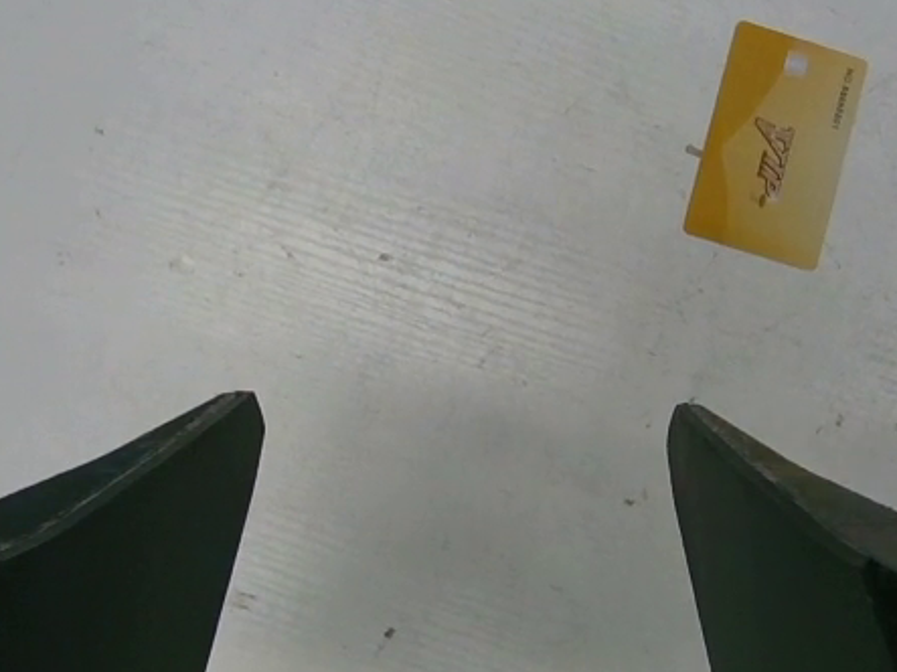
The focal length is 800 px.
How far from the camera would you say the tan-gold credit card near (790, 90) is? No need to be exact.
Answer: 0.30 m.
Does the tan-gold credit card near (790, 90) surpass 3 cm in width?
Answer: Yes.
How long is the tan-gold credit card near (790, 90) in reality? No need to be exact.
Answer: 0.08 m.
